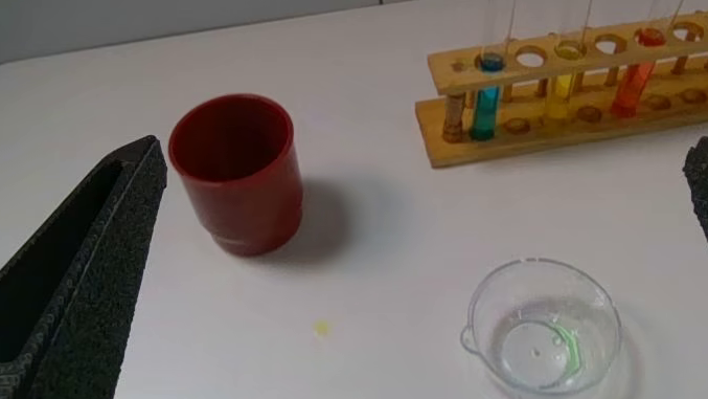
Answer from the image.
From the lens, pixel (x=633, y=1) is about 62 cm away.
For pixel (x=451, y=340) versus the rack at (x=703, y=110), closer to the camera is pixel (x=451, y=340).
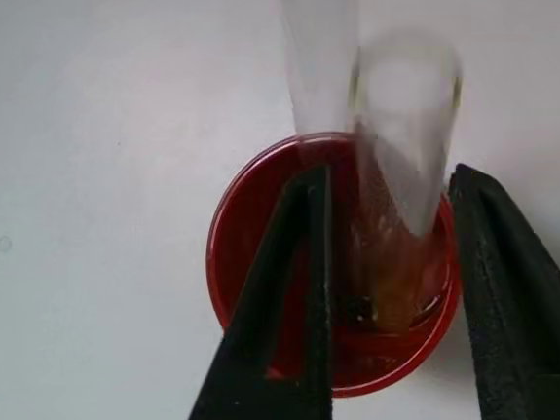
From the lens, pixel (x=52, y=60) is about 35 cm away.
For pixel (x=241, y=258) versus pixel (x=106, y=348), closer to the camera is pixel (x=241, y=258).
